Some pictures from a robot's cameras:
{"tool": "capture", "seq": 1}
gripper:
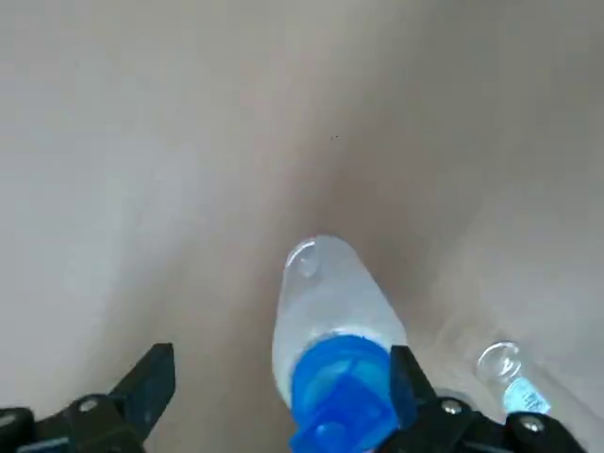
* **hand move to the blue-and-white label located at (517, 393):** Right by 22.2 centimetres, down by 14.0 centimetres, forward by 20.0 centimetres.
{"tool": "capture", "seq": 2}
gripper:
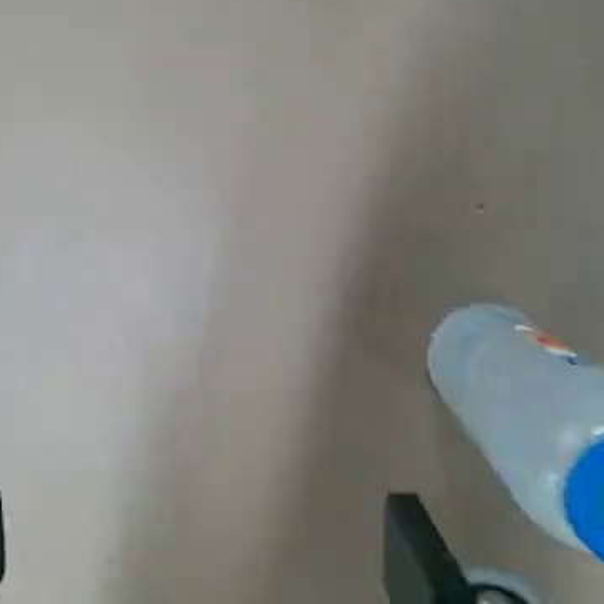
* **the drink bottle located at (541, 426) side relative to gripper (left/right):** Right.
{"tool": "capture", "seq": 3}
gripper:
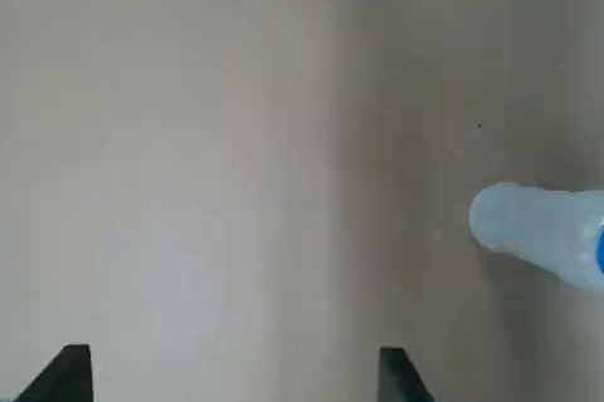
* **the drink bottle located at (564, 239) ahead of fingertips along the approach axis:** 26.8 centimetres.
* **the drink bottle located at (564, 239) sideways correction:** Right by 26.4 centimetres.
